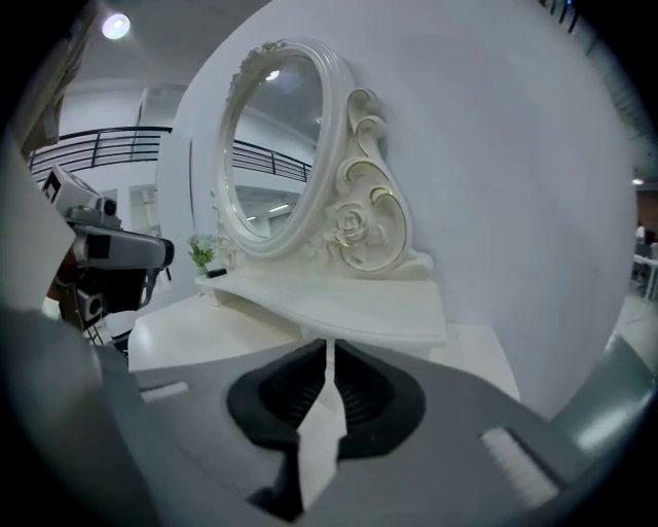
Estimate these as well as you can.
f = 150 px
Relative to the camera, pixel (265,236) is deeper than pixel (344,165) by 177 mm.
In this image, the depth of the raised shelf near (350,304) is roughly 204 mm.
The raised shelf near (350,304) and pixel (213,278) are 502 mm apart.
From the lens, pixel (406,183) is about 230 mm away.
Along the camera's viewing axis, pixel (203,358) is 220 mm out.
